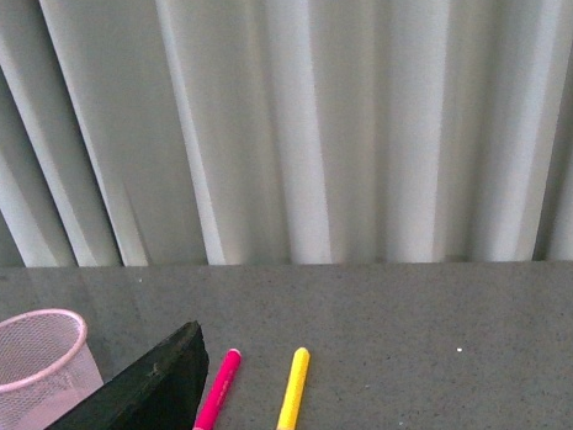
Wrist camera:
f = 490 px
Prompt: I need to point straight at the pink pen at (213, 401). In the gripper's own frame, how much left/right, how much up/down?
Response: 14.1 cm left / 28.8 cm down

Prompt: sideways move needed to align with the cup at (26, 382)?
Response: 24.4 cm left

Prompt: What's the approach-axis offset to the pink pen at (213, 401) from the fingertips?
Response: 23.0 cm

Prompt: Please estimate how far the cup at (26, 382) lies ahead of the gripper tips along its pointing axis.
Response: 16.7 cm

